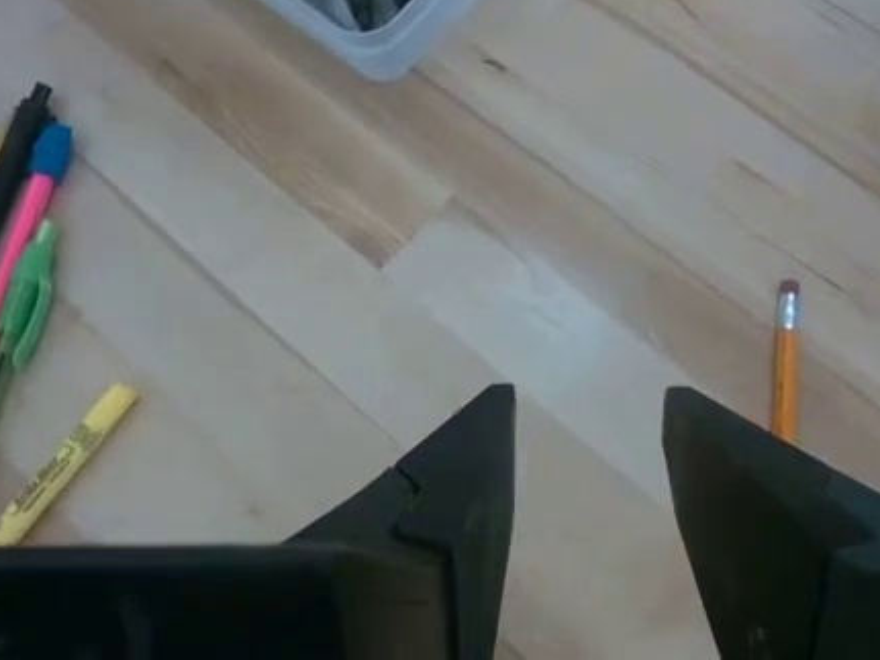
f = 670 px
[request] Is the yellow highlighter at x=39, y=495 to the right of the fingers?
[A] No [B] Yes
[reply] [A] No
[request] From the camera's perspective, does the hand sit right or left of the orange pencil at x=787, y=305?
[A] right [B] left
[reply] [B] left
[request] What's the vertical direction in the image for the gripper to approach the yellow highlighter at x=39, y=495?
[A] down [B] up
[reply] [A] down
